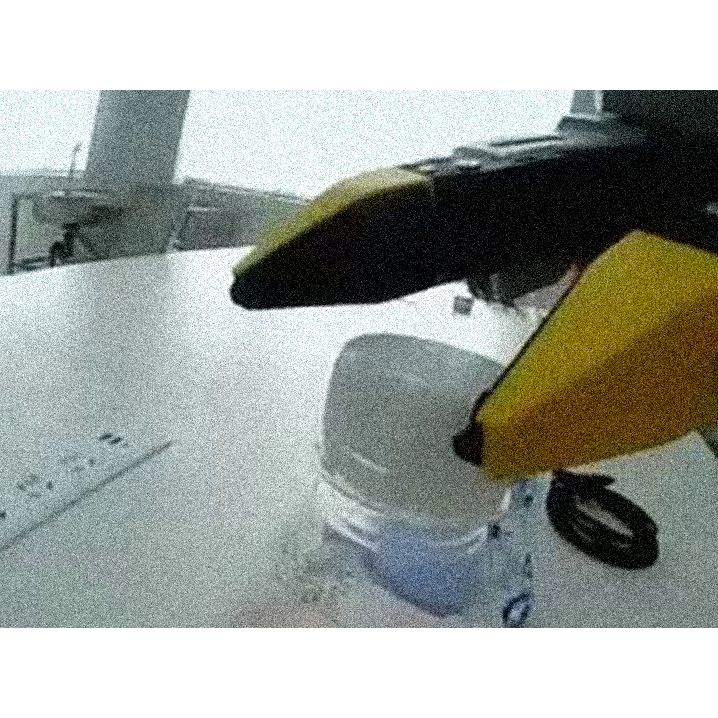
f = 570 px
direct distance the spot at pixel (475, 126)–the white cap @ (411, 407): 2.49m
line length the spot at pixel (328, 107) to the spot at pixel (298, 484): 2.45m
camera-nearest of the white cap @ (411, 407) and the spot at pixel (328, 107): The white cap @ (411, 407)
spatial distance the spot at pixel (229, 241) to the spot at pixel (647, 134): 2.62m
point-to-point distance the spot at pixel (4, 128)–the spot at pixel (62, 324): 3.49m
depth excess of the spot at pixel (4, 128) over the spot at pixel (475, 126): 0.75m
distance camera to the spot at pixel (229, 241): 2.62m
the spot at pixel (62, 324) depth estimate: 0.64m
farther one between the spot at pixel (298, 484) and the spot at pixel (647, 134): The spot at pixel (298, 484)
